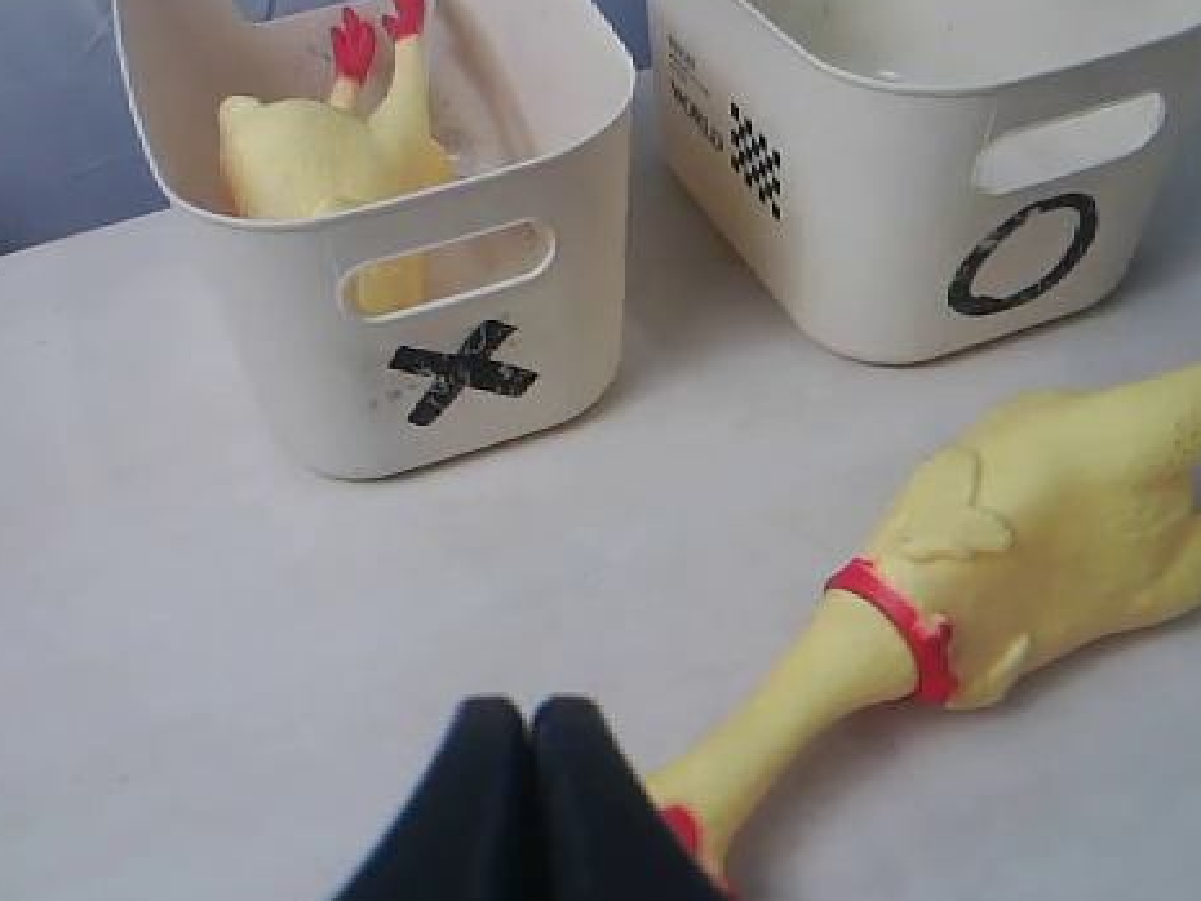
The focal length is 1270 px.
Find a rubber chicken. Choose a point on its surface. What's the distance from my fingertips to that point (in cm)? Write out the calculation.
Where the fingertips would meet: pixel (535, 786), depth ≈ 12.0 cm
Rubber chicken: pixel (1047, 538), depth ≈ 39.4 cm
Forward = object depth − fingertip depth = 39.4 − 12.0 = 27.4 cm
Right of the fingertips ≈ 16.2 cm
Down from the fingertips ≈ -0.4 cm
Distance = √(forward² + right² + down²) = √(27.4² + 16.2² + (-0.4)²) = 31.8 cm
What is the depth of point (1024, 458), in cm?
39.9
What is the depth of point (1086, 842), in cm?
39.9
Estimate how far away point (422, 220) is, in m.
0.43
